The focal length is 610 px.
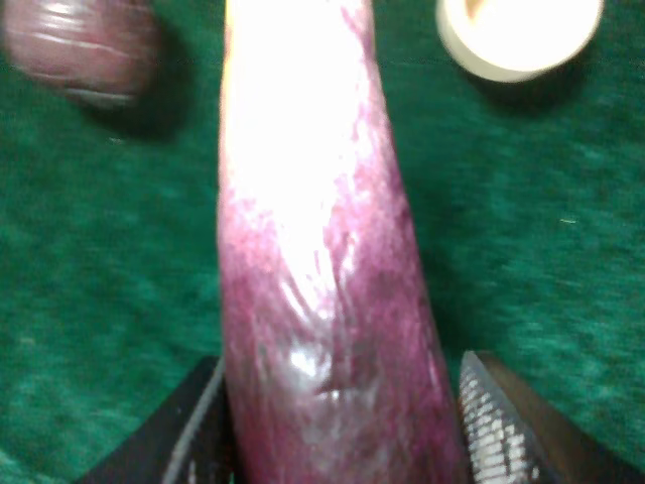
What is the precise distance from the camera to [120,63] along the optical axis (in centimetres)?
23.7

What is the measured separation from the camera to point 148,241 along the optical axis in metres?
0.29

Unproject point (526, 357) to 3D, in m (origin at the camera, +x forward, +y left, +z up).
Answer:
(0.288, -0.094, -0.054)

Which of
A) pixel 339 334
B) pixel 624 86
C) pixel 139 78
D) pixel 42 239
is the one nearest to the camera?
pixel 339 334

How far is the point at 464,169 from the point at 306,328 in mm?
203

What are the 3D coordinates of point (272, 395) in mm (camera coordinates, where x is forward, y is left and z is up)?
(90, 8, -22)

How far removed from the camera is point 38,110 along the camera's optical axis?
0.29 meters

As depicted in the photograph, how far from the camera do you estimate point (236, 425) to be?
9.6cm

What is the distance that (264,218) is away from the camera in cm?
9.5

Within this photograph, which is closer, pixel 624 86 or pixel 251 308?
pixel 251 308

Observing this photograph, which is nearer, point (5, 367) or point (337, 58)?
point (337, 58)

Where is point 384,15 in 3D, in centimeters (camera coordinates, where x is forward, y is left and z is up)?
(26.7, -2.6, 9.8)

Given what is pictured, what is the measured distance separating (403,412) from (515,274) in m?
0.21

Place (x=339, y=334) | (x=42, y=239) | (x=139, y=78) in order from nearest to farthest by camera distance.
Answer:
(x=339, y=334), (x=139, y=78), (x=42, y=239)

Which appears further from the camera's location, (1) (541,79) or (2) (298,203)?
(1) (541,79)

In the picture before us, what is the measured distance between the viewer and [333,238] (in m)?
0.09

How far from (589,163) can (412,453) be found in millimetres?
222

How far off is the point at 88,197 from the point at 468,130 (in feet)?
0.58

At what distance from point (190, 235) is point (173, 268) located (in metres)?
0.02

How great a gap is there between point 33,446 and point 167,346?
0.09 meters

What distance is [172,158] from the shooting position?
286mm

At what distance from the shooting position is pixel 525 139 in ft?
0.90

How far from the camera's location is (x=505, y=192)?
10.93 inches
